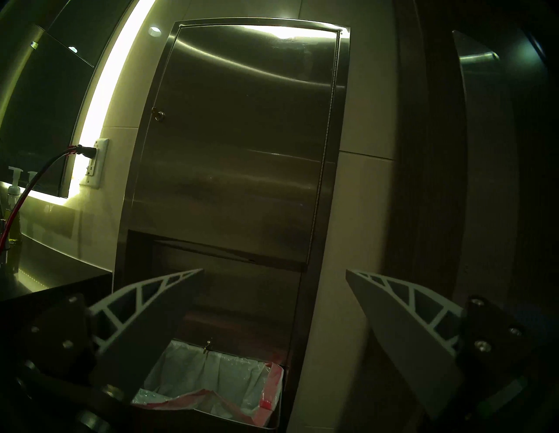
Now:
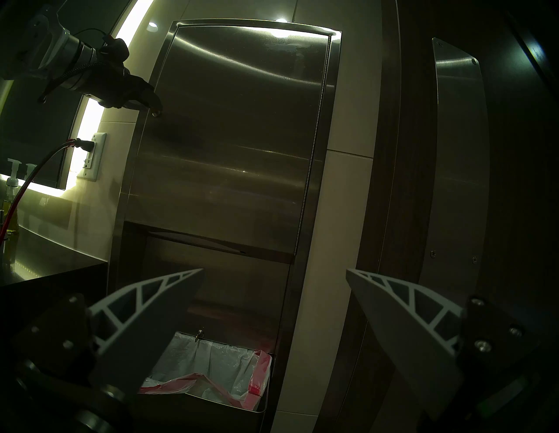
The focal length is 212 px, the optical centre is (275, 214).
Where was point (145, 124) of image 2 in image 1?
[148, 129]
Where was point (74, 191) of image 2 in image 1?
[77, 199]
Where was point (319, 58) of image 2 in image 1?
[328, 55]
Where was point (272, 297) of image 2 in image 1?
[283, 308]
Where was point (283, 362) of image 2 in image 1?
[295, 375]
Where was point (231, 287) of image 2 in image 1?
[240, 297]
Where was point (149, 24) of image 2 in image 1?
[152, 28]
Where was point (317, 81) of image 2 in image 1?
[325, 82]
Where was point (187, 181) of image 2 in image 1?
[192, 187]
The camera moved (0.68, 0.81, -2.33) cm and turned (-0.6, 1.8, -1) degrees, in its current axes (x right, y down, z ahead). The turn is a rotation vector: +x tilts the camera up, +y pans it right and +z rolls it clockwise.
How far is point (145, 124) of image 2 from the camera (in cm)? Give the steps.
In image 1: (148, 129)
Lens distortion: too large to triangulate
Depth by eye ≈ 44.7 cm
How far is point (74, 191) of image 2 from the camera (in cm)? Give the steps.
In image 1: (77, 199)
Lens distortion: too large to triangulate
Depth by eye ≈ 46.0 cm
